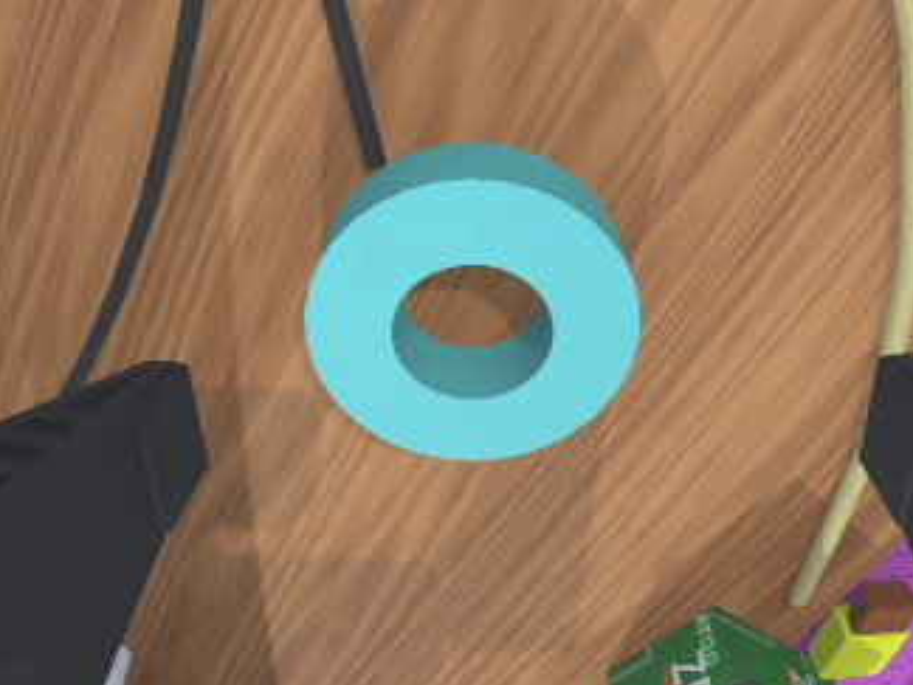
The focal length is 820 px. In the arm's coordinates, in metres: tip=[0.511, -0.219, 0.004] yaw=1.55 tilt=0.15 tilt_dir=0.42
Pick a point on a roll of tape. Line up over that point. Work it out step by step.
Roll of tape: at (471, 224)
Going straight down, the gripper lands at: (512, 223)
Gap right in the picture ≈ -0.007 m
Gap up in the picture ≈ 0.000 m
Picture right, in the arm's axes = (cos(yaw), sin(yaw)) = (cos(1.55), sin(1.55)) = (0.021, 1.000)
Picture up, in the arm's axes = (-sin(yaw), cos(yaw)) = (-1.000, 0.021)
Move = gap right × picture right + gap up × picture up = -0.007 × (0.021, 1.000) + 0.000 × (-1.000, 0.021) = (0.000, -0.007) m
Target = tip + move = (0.511, -0.219) + (0.000, -0.007) = (0.511, -0.226) m
Distance to move = √(0.000² + (-0.007)²) = 0.007 m
Lined up before the move (within 0.02 m)? 0.007 < 0.02, so yes
